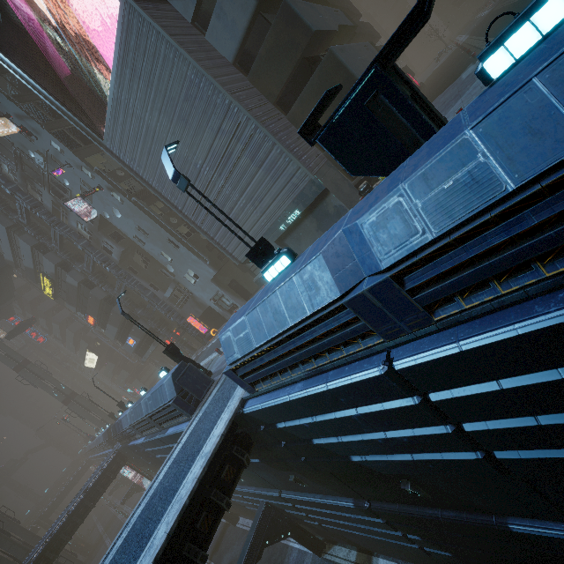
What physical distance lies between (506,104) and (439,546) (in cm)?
1323

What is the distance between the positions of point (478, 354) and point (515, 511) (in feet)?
19.2

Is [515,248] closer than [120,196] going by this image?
Yes

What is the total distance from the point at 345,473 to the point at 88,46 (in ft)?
145

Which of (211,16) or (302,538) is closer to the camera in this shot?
(211,16)

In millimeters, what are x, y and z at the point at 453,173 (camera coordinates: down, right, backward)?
(-1374, 2164, -3561)

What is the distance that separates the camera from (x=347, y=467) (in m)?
8.55

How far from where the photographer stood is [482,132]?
329 centimetres

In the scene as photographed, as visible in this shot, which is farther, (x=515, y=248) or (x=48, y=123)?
(x=48, y=123)

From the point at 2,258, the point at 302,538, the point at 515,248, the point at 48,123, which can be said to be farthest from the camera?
the point at 2,258

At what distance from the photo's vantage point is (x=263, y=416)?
8688 mm

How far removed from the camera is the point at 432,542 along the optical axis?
971 centimetres

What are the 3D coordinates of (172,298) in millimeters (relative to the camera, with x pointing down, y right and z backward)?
(1888, -12705, -32656)

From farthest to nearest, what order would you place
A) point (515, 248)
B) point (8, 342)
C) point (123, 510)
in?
point (8, 342), point (123, 510), point (515, 248)

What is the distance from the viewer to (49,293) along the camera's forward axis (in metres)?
36.2

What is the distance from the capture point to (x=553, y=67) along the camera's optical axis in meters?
2.81

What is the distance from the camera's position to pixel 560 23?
328 centimetres

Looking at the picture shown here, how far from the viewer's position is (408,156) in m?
5.30

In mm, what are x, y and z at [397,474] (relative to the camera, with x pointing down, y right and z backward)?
(5468, 3266, -8008)

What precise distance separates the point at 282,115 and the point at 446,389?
16.6 m

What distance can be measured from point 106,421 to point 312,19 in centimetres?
5900

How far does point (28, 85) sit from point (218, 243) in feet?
51.9

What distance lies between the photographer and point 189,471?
28.8 ft
